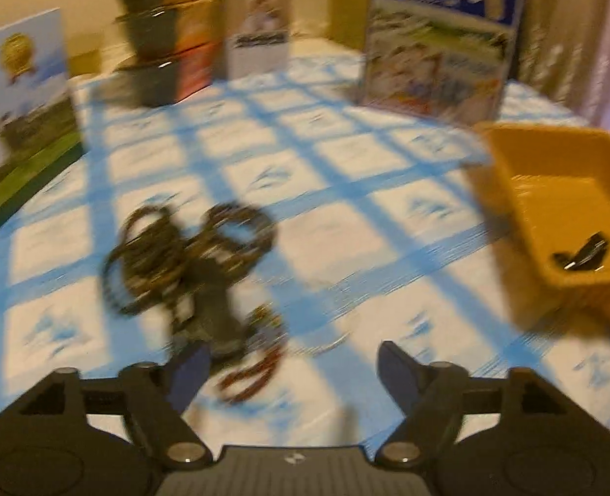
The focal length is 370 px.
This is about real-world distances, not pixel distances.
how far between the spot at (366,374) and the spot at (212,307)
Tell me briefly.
99 millimeters or so.
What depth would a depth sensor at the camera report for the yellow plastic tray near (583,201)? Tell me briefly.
Maybe 347 millimeters.
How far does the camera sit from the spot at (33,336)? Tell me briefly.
204 millimeters from the camera.
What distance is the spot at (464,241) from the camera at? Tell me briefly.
Roughly 308 millimeters from the viewpoint.
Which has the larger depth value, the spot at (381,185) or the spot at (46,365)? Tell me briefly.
Farther: the spot at (381,185)
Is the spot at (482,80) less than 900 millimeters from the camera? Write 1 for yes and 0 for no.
1
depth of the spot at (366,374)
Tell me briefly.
208 millimeters.
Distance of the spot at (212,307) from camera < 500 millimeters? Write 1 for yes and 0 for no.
1
